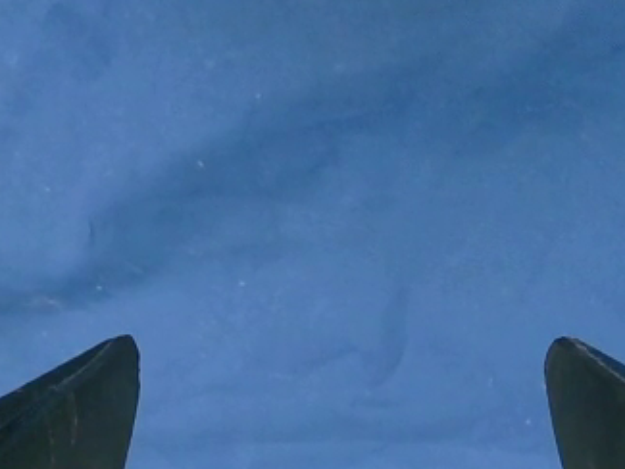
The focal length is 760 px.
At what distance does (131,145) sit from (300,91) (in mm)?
62

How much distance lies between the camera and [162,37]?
22.9cm

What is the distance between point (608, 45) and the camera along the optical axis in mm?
203

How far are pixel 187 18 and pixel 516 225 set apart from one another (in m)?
0.12

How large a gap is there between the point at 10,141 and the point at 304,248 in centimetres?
10.7

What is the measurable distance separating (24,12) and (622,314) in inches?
8.57

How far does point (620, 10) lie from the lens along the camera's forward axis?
0.646 ft

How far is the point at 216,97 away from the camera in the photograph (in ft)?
0.76

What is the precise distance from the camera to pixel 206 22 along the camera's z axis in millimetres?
223

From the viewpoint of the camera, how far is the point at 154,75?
0.770ft

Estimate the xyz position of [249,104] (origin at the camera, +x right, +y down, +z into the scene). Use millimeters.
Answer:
(-19, -39, 230)

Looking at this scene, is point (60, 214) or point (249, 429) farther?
point (249, 429)

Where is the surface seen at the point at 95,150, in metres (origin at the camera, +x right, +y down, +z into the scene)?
(-0.072, -0.027, 0.254)

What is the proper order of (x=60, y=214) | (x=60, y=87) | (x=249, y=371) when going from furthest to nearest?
(x=249, y=371)
(x=60, y=214)
(x=60, y=87)

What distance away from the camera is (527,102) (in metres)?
0.22

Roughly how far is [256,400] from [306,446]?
3.1 centimetres

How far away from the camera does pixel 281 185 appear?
0.25 metres

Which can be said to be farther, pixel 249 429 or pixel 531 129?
pixel 249 429

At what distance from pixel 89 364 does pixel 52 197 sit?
157 mm

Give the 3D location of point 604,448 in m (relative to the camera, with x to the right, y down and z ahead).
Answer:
(0.045, 0.033, 0.112)

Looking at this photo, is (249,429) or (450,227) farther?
(249,429)

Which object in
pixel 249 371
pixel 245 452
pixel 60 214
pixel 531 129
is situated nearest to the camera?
pixel 531 129

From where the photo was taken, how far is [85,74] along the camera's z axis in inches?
9.58
